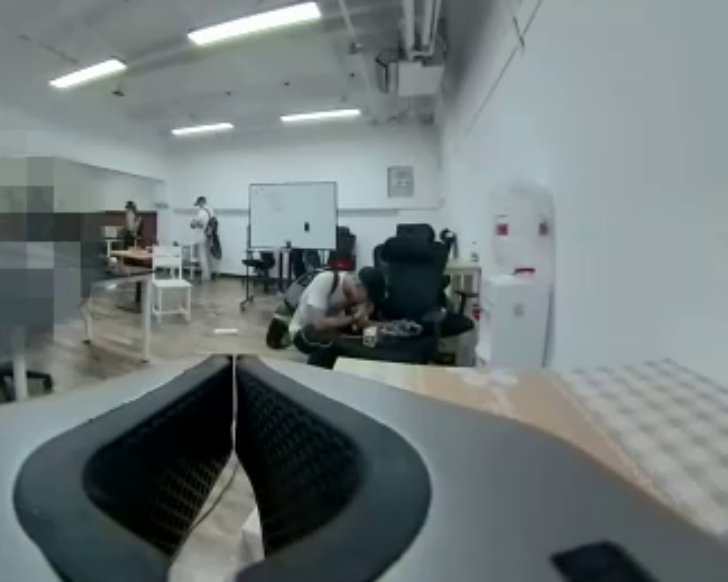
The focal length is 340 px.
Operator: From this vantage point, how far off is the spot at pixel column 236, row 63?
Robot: 11.6 ft
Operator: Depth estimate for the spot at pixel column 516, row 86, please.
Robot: 6.3 ft
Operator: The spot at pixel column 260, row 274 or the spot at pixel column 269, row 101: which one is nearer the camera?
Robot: The spot at pixel column 269, row 101
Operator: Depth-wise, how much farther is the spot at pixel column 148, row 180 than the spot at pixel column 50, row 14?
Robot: 8.6 ft
